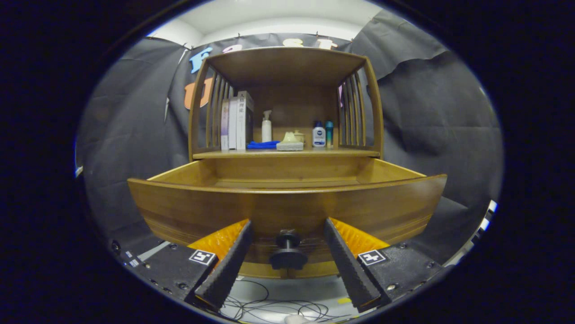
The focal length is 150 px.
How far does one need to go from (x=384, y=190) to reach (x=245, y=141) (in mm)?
495

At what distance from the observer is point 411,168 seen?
61.9cm

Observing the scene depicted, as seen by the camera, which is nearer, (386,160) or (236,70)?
(236,70)

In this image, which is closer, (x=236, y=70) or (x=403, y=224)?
(x=403, y=224)

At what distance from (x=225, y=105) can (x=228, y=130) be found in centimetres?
12.5

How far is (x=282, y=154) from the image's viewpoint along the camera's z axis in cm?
34.3

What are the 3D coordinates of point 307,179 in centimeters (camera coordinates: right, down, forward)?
(4.8, 5.5, 44.8)

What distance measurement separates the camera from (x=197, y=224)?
0.14 meters

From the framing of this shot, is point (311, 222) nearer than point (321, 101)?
Yes

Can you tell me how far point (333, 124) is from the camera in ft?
2.12

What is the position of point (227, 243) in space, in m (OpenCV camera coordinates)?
(-0.051, 0.073, 0.090)

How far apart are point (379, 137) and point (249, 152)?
359 millimetres

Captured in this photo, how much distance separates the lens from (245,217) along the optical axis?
5.44 inches

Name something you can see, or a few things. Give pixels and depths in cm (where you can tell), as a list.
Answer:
- dark round drawer knob [288,252]
- wooden drawer [287,204]: 13.7 cm
- folded blue cloth [263,145]: 53.8 cm
- dark blue label [318,135]: 64.1 cm
- pale sponge-like block [290,143]: 37.0 cm
- cabinet [287,68]: 44.4 cm

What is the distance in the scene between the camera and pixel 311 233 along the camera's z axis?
0.477ft

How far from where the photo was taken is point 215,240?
0.09 meters

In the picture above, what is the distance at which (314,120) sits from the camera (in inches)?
26.21

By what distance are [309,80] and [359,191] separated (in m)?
0.64
